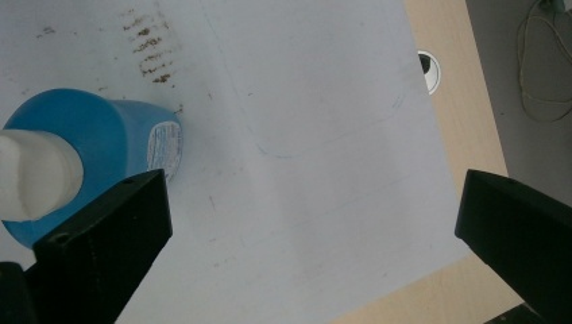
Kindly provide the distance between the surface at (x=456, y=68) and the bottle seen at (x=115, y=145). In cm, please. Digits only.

37.2

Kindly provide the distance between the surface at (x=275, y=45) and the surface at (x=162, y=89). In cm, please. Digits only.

12.0

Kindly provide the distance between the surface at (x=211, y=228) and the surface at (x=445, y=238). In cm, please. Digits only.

27.3

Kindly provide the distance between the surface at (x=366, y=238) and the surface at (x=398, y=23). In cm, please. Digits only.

23.8

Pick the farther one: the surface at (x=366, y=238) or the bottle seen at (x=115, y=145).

surface at (x=366, y=238)

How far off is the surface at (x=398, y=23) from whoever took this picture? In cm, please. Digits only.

31.4

